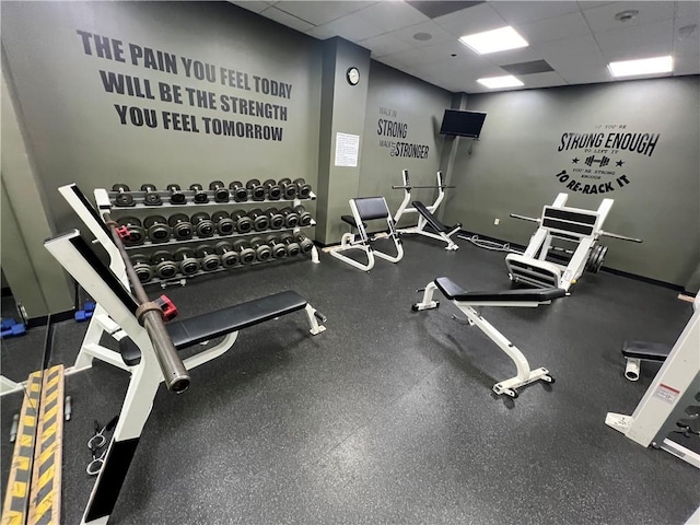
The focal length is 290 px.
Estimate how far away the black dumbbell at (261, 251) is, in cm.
314.6
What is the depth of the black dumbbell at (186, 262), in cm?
270.1
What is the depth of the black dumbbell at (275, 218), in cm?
317.4
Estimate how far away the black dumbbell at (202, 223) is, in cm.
274.6
